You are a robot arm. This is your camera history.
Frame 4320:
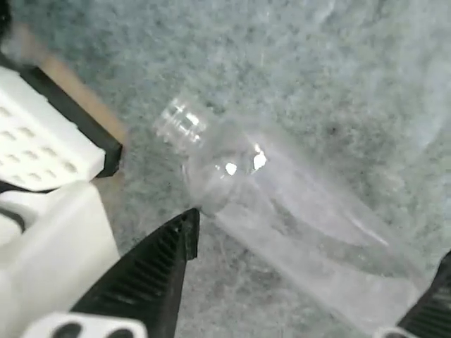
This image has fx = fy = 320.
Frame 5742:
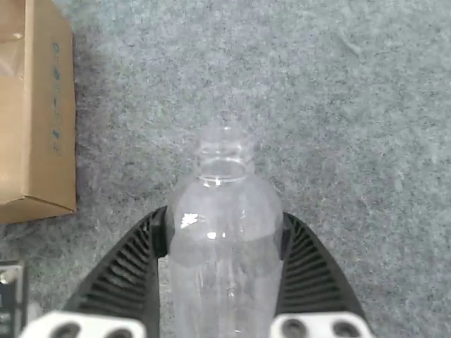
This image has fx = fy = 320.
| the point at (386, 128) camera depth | 9.0 inches. |
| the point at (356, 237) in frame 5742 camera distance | 8.0 inches. |
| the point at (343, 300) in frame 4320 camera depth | 6.3 inches. |
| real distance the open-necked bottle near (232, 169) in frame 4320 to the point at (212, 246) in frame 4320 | 1.8 inches. |
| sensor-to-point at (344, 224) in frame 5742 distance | 8.2 inches. |
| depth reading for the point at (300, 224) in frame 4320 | 5.6 inches. |
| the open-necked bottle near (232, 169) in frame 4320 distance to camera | 5.3 inches. |
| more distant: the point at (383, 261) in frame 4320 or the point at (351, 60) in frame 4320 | The point at (383, 261) in frame 4320. |
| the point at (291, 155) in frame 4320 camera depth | 5.4 inches. |
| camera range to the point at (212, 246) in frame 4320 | 6.2 inches. |
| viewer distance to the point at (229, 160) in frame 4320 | 5.3 inches. |
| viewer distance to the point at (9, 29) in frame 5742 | 9.6 inches. |
